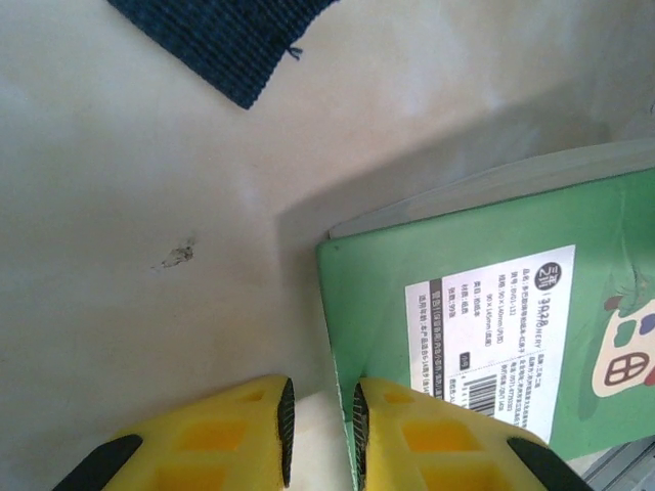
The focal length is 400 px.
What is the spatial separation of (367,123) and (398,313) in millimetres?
41

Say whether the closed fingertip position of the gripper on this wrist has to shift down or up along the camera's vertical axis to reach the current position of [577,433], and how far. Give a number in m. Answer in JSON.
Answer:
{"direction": "down", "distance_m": 0.020}

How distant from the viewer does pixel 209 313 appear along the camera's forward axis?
77mm

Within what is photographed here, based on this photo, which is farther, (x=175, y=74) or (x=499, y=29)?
(x=499, y=29)

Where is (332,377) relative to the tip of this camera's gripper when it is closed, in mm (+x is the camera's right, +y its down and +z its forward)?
(2, -2, 6)

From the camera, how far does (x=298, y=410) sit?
3.79 inches

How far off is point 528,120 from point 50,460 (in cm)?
13.5

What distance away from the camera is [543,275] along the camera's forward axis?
9.1 centimetres

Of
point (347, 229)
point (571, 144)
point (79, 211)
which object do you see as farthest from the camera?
point (571, 144)

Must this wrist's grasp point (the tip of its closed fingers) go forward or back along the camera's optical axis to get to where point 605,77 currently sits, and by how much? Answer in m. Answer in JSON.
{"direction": "forward", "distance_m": 0.032}

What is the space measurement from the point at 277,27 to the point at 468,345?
7.6 centimetres

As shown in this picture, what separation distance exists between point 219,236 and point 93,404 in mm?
37

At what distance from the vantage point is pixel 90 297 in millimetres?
65

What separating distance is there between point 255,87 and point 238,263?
0.03m

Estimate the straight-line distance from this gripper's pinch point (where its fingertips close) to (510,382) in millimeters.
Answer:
48

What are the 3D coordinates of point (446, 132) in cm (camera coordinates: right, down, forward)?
(3.0, -2.8, 9.6)

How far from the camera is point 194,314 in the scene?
0.249ft

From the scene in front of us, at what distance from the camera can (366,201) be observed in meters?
0.09

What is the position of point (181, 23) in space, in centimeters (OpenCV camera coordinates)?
(-2.0, -3.2, 5.7)

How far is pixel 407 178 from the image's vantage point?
9.4 cm

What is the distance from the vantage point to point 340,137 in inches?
3.21

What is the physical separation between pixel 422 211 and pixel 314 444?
0.07 metres

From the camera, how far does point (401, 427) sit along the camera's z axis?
0.224ft

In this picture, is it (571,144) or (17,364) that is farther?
(571,144)

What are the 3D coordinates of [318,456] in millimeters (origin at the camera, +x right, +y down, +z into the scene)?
(-1, 55, 105)

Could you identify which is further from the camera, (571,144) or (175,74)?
(571,144)

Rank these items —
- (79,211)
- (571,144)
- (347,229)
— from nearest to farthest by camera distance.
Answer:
1. (79,211)
2. (347,229)
3. (571,144)
